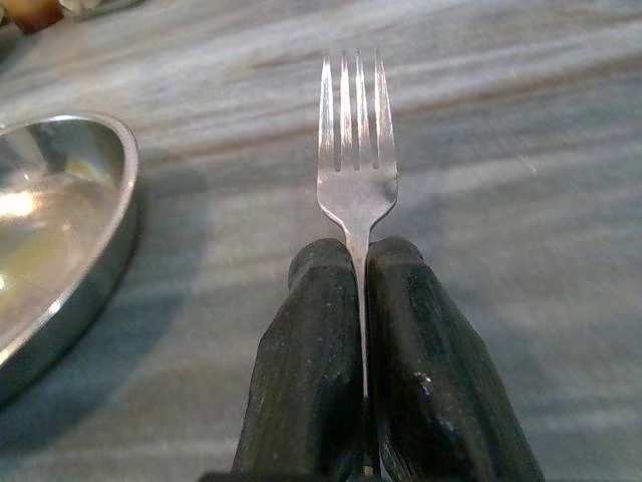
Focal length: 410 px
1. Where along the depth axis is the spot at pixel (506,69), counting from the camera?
The spot at pixel (506,69) sits about 17.2 cm away.
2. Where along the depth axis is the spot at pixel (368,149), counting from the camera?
The spot at pixel (368,149) sits about 13.9 cm away.
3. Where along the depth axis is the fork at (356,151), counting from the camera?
The fork at (356,151) sits about 13.9 cm away.
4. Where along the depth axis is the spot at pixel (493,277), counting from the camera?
The spot at pixel (493,277) sits about 11.4 cm away.
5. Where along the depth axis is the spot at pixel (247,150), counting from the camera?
The spot at pixel (247,150) sits about 18.1 cm away.
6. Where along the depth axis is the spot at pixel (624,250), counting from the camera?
The spot at pixel (624,250) sits about 11.0 cm away.
